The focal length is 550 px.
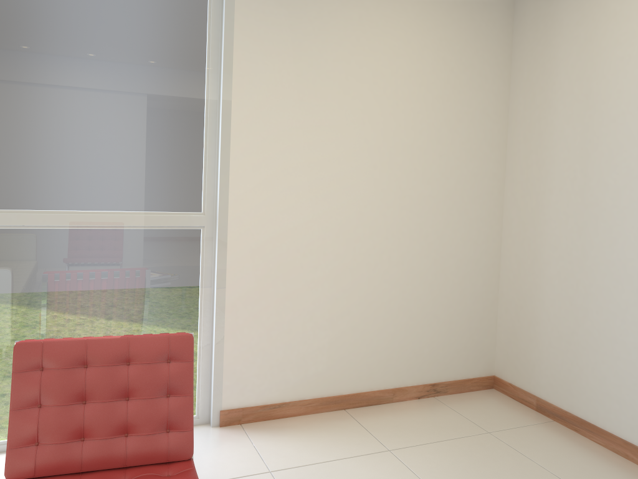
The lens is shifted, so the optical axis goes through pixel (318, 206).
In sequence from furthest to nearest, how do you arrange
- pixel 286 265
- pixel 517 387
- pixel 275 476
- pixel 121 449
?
pixel 517 387 → pixel 286 265 → pixel 275 476 → pixel 121 449

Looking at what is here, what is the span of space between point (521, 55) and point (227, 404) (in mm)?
3068

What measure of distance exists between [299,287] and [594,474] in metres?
1.89

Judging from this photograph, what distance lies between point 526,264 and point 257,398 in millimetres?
2028

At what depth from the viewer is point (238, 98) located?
323cm

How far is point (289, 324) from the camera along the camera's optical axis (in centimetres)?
344

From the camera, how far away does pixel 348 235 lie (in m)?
3.57

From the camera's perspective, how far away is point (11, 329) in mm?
2894

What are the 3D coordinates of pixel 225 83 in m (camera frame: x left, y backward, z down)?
(0.54, -3.20, -0.71)

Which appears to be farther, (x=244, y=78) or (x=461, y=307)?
(x=461, y=307)

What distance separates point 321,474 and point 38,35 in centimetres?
269

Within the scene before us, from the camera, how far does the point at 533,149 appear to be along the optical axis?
12.4ft

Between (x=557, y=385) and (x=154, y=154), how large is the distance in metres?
2.90

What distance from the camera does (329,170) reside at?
3488 millimetres

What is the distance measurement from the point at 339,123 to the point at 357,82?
29 centimetres

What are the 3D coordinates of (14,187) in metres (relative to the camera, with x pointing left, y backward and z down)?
(1.58, -2.86, -0.10)

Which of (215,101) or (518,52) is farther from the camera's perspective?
(518,52)

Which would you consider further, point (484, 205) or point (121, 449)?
point (484, 205)

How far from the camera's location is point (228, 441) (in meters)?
3.12

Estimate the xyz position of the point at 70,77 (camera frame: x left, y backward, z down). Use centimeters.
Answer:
(132, -293, -69)

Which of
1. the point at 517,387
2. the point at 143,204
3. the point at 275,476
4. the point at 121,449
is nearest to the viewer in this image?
the point at 121,449

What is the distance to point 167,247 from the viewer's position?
10.4ft

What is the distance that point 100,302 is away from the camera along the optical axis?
3.06 m
